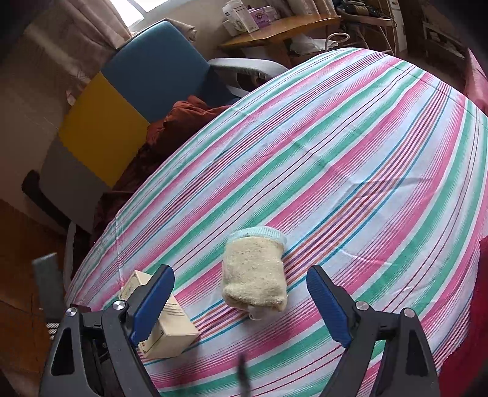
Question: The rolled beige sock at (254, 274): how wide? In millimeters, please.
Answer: 52 millimeters

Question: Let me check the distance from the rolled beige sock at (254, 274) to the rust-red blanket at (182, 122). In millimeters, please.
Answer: 352 millimeters

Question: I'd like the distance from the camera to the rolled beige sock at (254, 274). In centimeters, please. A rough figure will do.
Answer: 14 centimeters

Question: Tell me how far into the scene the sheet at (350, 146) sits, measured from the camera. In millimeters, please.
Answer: 185 millimeters

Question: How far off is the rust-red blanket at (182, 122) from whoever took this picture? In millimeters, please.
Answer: 356 millimeters

